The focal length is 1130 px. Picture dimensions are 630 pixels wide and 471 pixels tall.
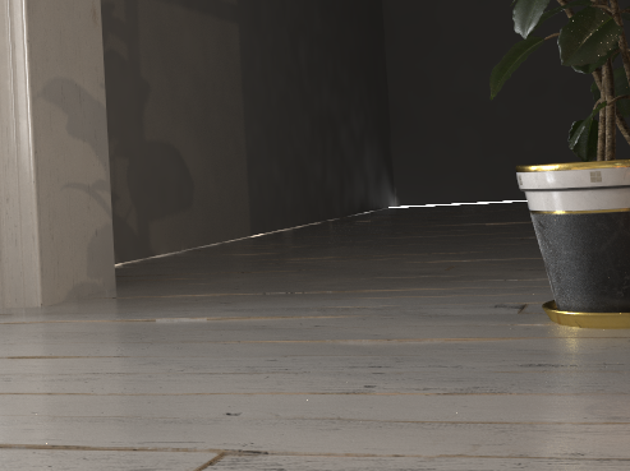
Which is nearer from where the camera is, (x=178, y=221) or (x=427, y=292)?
(x=427, y=292)

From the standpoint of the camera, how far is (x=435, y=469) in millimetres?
1170

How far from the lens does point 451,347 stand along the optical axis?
1936 mm

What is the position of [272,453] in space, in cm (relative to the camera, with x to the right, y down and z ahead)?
(-5, 24, 128)

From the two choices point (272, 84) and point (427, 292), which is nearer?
point (427, 292)

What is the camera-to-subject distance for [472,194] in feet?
28.4

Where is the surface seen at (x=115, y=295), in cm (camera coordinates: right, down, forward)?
(-55, 16, 313)

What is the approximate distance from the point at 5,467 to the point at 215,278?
2.19 meters

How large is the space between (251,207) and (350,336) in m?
3.66

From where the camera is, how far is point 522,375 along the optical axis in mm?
1630

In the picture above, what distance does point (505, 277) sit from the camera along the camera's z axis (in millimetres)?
2986

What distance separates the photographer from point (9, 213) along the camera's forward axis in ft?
9.67

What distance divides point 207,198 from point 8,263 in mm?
2269

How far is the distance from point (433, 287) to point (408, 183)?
599 centimetres

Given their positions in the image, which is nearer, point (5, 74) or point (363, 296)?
point (363, 296)

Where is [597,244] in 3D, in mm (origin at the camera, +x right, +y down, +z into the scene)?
(496, 14, 2008)

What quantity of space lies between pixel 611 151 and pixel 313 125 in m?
4.82

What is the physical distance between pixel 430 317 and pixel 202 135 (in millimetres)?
3006

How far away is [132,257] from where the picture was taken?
4.43 metres

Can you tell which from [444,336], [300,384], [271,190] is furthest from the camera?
[271,190]

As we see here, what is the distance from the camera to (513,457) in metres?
1.20

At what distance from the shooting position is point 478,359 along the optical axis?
179 cm

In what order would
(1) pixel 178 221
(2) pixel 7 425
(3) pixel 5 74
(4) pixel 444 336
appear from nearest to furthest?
(2) pixel 7 425 → (4) pixel 444 336 → (3) pixel 5 74 → (1) pixel 178 221
